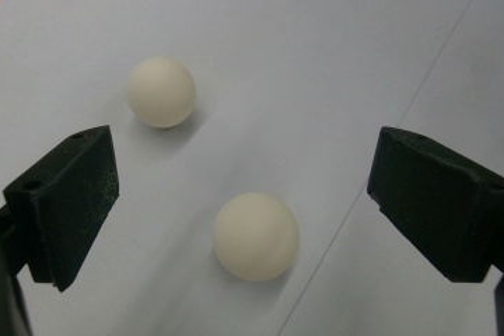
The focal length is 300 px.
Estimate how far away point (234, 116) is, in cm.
19.6
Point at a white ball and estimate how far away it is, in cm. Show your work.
Pixel: (255, 231)
Edges: (256, 193), (256, 280)
Size in the image = 280 - 193 = 87 px
Real size ≈ 3.8 cm
Distance from the camera = focal length · real size / size in the image = 300 · 3.8 / 87 = 13.1 cm
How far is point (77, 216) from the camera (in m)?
0.077
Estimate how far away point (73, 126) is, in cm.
18.8
